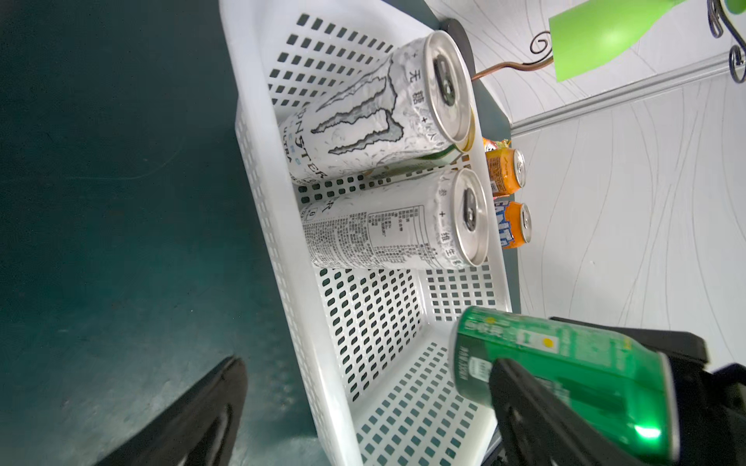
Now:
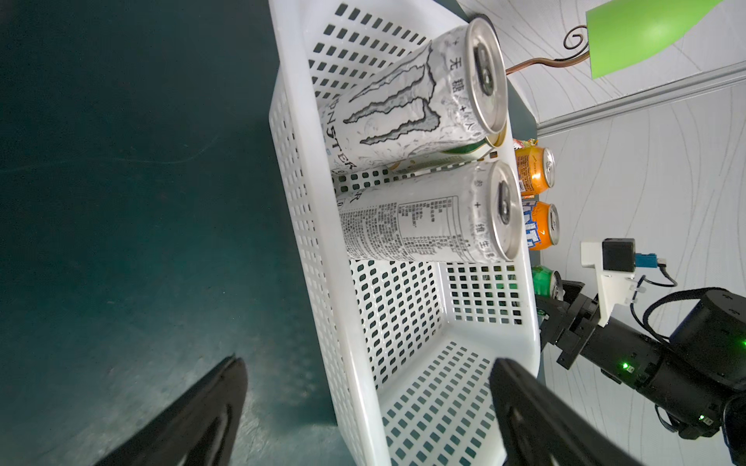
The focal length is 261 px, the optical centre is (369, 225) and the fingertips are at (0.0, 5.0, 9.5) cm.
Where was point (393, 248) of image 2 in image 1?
[365, 257]
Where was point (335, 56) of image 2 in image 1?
[300, 65]
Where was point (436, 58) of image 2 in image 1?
[397, 70]
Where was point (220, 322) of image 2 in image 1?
[188, 341]
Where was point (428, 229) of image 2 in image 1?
[397, 238]
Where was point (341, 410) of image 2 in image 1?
[319, 421]
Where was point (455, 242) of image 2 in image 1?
[423, 251]
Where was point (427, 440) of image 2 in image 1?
[408, 444]
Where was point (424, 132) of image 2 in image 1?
[390, 142]
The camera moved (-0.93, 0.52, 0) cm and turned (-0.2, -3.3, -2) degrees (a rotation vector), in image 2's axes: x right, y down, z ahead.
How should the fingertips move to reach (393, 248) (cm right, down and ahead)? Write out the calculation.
Same point in image 1: (365, 257)
Lens distortion: small
Without the rotation = (365, 257) rotated by (0.2, 3.3, 2) degrees = (379, 256)
Shift in x = 379 − 393 = -14 px
Pixels from centre = 379 − 369 = 10 px
Depth = (focal length × move right − pixels from centre × move ahead) / shift = (261 × (-0.93) − 10 × 0) / (-14) = (-242.73 − 0) / (-14) = -242.73 / (-14) = 17.3 cm
Right of the camera = (x − centre x) × depth / focal length = (393 − 369) × 17.3 / 261 = 1.6 cm
Down from the camera = (y − centre y) × depth / focal length = (248 − 225) × 17.3 / 261 = 1.5 cm
Offset = (right, down, depth) − fingertips = (1.6, 1.5, 17.3) − (0.0, 5.0, 9.5) = (1.6, -3.5, 7.8) cm
Is that point where the fingertips would close? no
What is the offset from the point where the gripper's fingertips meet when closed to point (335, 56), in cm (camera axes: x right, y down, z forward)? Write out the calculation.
Same point in image 1: (300, 65)
Lens distortion: small
Without the rotation = (300, 65) rotated by (0.2, 3.3, 2) degrees = (321, 64)
Shift in x = 321 − 335 = -14 px
Pixels from centre = 321 − 369 = -48 px
Depth = (focal length × move right − pixels from centre × move ahead) / shift = (261 × (-0.93) − (-48) × 0) / (-14) = (-242.73 − 0) / (-14) = -242.73 / (-14) = 17.3 cm
Right of the camera ≈ -2.3 cm
Down from the camera ≈ -10.4 cm
Offset = (right, down, depth) − fingertips = (-2.3, -10.4, 17.3) − (0.0, 5.0, 9.5) = (-2.3, -15.4, 7.8) cm
Is that point where the fingertips would close? no
